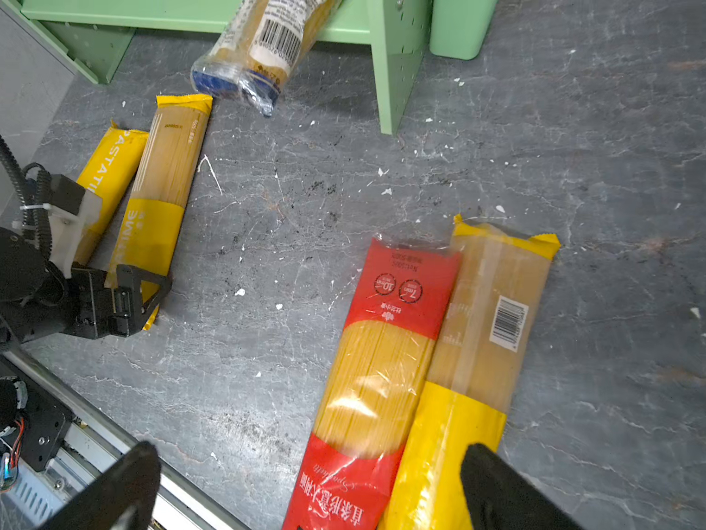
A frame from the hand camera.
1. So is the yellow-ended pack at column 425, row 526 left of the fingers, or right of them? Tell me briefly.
The yellow-ended pack at column 425, row 526? right.
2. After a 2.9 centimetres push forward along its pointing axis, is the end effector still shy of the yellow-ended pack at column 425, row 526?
yes
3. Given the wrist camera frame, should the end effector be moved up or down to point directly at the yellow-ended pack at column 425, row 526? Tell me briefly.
Direction: down.
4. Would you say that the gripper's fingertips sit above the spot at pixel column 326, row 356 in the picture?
No.
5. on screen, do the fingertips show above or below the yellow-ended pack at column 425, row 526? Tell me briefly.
The fingertips appear above the yellow-ended pack at column 425, row 526 in the image.
